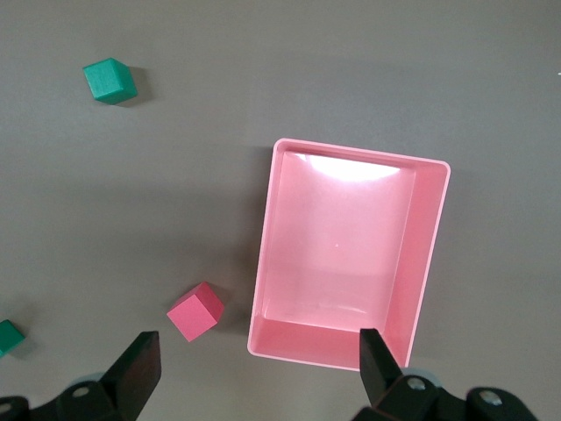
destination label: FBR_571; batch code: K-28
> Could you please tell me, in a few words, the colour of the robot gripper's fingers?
They are black
> Let me know the depth of the pink bin @ (x=422, y=254). Answer in mm.
493
> What's the range from the camera to the spot at pixel (x=383, y=222), in mm?
562
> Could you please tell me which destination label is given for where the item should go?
The destination label is FBR_571.
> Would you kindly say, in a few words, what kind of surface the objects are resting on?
A smooth, plain gray surface
> How far from the camera would you say the red cube @ (x=195, y=311) is, in mm?
538
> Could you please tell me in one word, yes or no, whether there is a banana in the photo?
No
> What is the depth value of the green cube @ (x=109, y=79), in mm?
499
